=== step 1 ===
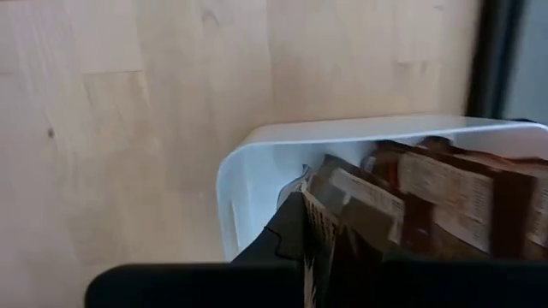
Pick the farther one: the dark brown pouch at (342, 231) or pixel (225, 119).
Pixel (225, 119) is further.
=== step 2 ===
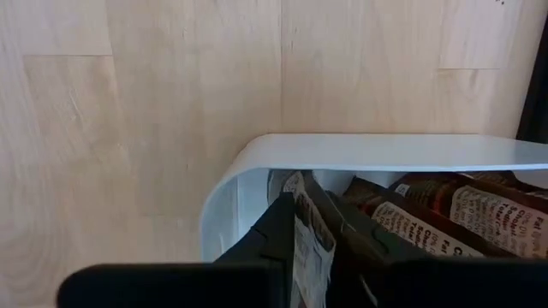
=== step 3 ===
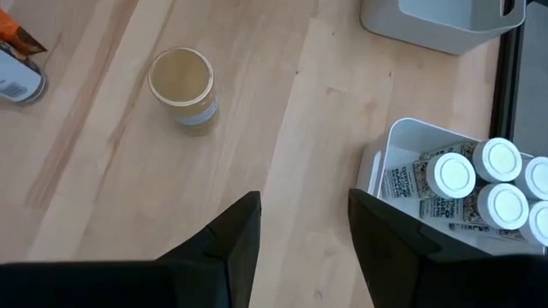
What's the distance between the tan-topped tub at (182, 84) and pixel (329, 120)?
About 8.0 inches.
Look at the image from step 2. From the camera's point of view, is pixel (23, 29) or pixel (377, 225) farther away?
My answer is pixel (23, 29).
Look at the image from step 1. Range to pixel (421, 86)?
Somewhere near 8.7 inches.
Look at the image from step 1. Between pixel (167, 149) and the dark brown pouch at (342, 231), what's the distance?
The distance is about 7.4 inches.
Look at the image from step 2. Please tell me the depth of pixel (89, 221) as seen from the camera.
Close to 7.0 inches.
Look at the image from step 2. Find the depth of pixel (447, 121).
Estimated at 7.0 inches.
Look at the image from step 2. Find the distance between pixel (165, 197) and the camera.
Depth: 7.0 inches.
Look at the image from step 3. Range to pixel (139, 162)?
Pixel (139, 162) sits about 13.3 inches away.
